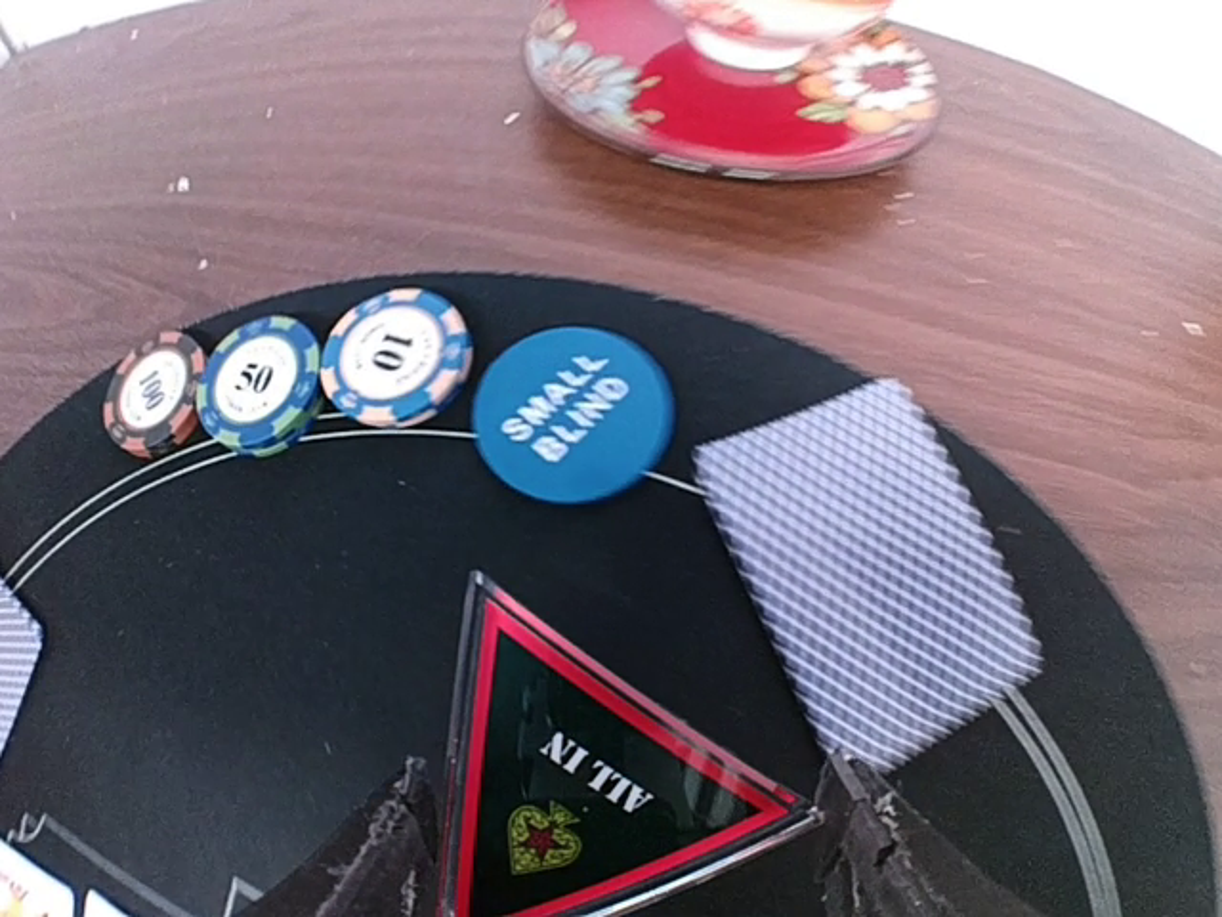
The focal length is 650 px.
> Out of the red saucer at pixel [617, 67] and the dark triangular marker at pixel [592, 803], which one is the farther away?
The red saucer.
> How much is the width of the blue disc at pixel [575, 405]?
0.050 m.
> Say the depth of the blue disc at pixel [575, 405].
0.161 m.
